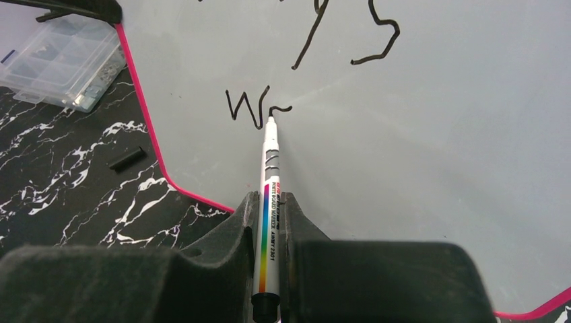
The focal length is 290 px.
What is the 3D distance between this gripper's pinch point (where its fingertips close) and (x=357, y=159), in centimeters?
7.7

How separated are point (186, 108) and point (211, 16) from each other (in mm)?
81

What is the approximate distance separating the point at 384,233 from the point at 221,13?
0.194m

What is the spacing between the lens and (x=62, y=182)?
0.355 meters

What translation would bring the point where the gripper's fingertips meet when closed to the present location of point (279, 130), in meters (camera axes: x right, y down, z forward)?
(0.003, -0.042, 0.061)

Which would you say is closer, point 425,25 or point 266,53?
point 425,25

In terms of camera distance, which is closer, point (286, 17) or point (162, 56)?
point (286, 17)

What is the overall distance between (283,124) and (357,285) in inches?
7.02

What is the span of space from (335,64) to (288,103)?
0.140ft

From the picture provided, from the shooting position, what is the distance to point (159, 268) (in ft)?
0.106

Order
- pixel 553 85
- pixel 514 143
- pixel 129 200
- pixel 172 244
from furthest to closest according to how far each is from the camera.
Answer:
pixel 129 200 > pixel 172 244 > pixel 514 143 > pixel 553 85

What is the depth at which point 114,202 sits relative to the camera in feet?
1.104

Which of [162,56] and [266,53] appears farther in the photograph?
[162,56]

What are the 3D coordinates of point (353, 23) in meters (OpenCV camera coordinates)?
(0.034, -0.071, 0.145)

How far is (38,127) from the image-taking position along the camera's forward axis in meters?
0.400

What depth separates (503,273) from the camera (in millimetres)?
204

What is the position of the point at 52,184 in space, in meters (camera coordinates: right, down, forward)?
(-0.286, 0.024, 0.354)

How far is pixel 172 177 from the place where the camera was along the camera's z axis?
30.3cm

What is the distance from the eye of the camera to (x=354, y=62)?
0.516 ft

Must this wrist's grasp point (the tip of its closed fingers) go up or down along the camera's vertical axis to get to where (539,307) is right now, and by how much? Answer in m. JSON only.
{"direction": "down", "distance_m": 0.087}

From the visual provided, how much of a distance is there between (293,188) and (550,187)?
162 millimetres

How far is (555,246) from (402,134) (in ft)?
0.381

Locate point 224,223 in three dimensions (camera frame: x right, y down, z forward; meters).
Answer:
(-0.021, 0.020, 0.099)

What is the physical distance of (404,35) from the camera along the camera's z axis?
0.139 meters

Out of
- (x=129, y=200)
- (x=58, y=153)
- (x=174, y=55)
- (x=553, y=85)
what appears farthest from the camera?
(x=58, y=153)

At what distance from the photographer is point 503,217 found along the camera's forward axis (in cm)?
17.8

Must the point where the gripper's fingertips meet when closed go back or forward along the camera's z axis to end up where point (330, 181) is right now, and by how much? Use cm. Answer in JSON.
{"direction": "forward", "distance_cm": 7.2}
